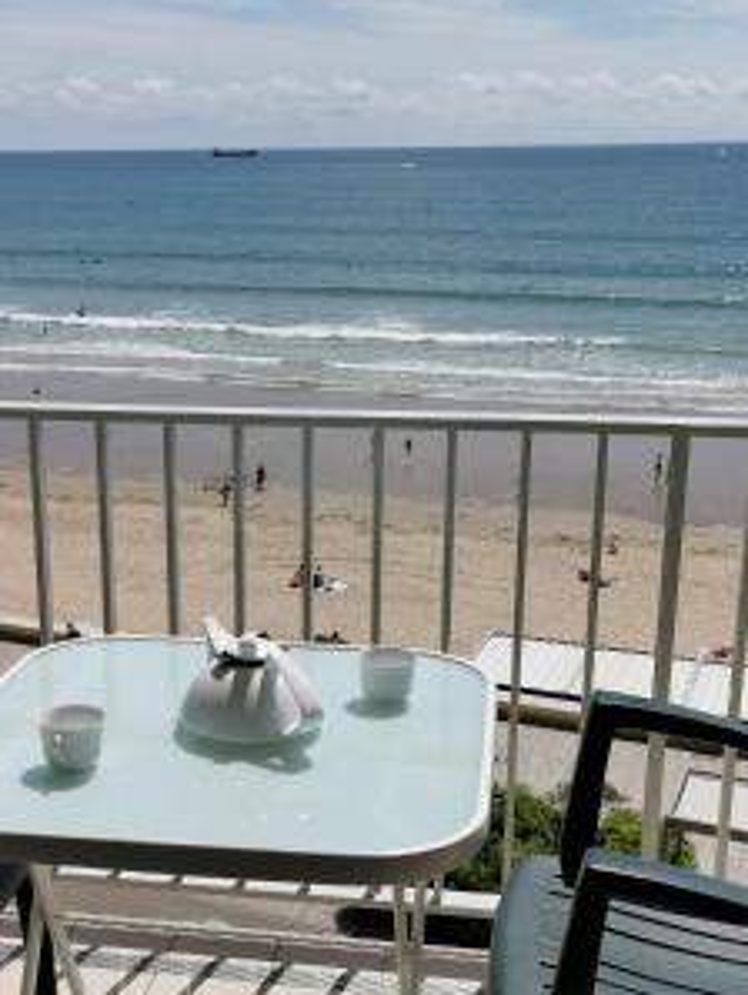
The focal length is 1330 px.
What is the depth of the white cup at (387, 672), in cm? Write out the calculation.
Edge pixels: (387, 647), (387, 704)
Physical size ≈ 8.6 cm
Size in pixels = 704 - 647 = 57 px
Distance = focal length × physical size / size in pixels = 1330 × 8.6 / 57 = 200.7 cm
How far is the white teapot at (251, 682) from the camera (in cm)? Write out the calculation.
Edge pixels: (180, 707), (322, 707)
Physical size ≈ 20.3 cm
Size in pixels = 322 - 180 = 142 px
Distance = focal length × physical size / size in pixels = 1330 × 20.3 / 142 = 190.1 cm
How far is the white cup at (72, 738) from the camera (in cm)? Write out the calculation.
Edge pixels: (73, 702), (73, 775)
Physical size ≈ 9.8 cm
Size in pixels = 775 - 702 = 73 px
Distance = focal length × physical size / size in pixels = 1330 × 9.8 / 73 = 178.5 cm
